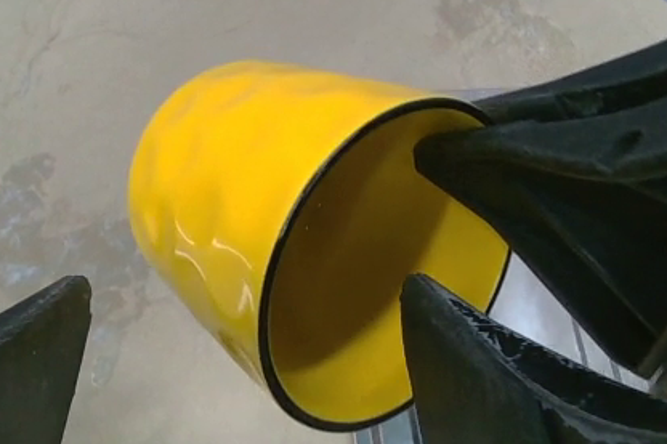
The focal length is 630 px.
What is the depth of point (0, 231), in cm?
43.3
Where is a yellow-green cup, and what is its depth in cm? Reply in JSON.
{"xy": [282, 210], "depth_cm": 12.9}
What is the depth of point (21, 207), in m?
0.441
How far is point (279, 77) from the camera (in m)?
0.168
